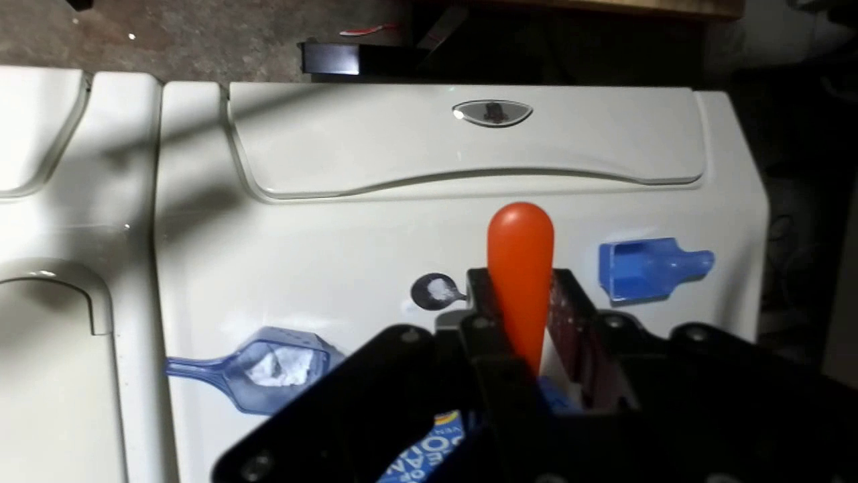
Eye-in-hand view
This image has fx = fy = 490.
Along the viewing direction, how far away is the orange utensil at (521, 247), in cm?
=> 15.5 cm
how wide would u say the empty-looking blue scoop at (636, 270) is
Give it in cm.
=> 6.9 cm
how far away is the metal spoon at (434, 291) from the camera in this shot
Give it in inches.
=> 20.1 in
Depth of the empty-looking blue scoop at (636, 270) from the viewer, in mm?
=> 555 mm
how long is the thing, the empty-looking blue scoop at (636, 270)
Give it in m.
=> 0.118 m
